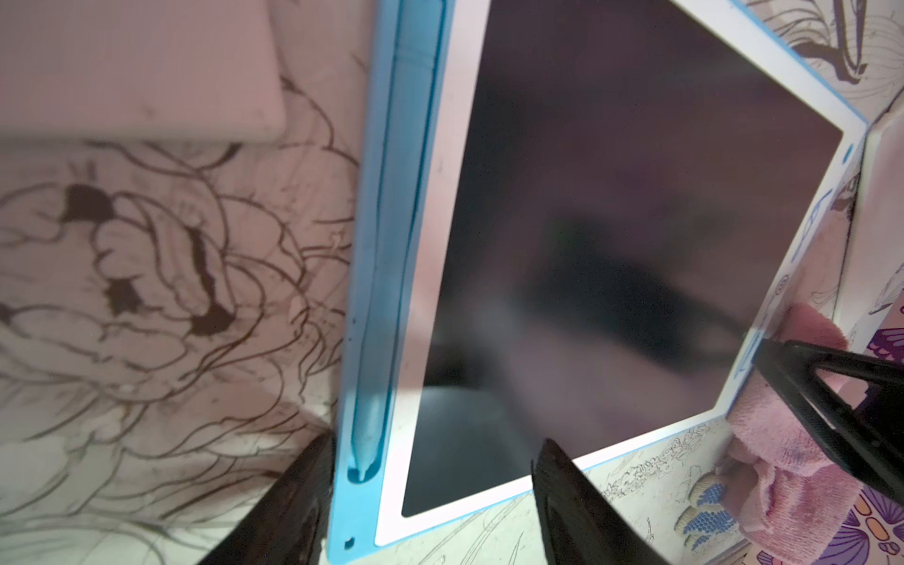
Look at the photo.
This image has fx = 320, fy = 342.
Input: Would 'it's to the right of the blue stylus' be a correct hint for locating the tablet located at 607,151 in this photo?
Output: yes
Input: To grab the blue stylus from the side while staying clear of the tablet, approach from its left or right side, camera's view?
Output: left
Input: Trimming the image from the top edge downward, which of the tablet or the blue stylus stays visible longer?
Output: the blue stylus
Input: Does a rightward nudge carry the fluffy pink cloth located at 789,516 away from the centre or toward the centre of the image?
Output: away from the centre
